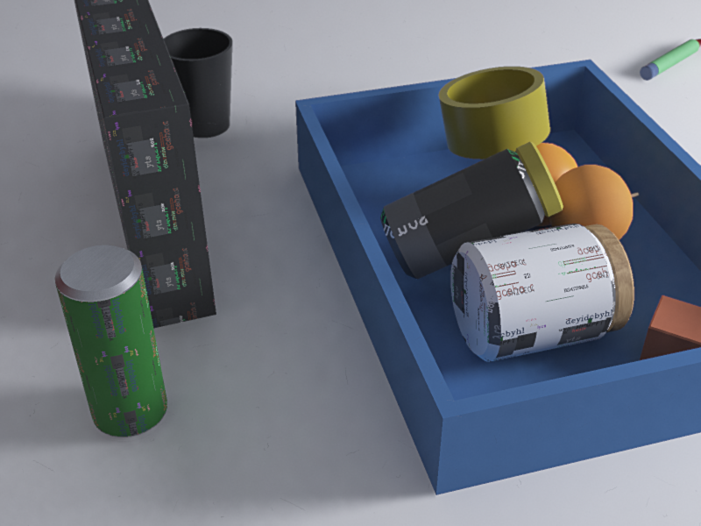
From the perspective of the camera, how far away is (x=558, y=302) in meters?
0.64

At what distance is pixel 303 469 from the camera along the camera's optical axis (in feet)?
2.03

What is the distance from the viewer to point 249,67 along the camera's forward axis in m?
1.06

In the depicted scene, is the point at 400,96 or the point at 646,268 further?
the point at 400,96

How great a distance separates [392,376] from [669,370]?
0.19 metres

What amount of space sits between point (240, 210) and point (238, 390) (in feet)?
0.73

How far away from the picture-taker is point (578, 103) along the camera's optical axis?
3.046 feet

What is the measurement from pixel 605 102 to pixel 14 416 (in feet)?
1.94

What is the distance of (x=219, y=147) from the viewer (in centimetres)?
92.9

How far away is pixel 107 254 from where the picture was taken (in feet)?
1.91

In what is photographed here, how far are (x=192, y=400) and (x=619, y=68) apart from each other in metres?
0.66

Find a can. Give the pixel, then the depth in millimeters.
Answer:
[113, 338], 577 millimeters

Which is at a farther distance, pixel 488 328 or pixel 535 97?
pixel 535 97

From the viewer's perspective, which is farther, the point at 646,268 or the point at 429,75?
the point at 429,75

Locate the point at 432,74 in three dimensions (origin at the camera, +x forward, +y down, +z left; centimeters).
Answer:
(104.8, -21.5, -9.3)

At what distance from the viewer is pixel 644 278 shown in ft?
2.51

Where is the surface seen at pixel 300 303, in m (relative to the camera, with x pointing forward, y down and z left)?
(0.746, 0.033, 0.040)

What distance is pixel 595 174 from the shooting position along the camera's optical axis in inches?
28.46

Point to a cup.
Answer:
[204, 76]
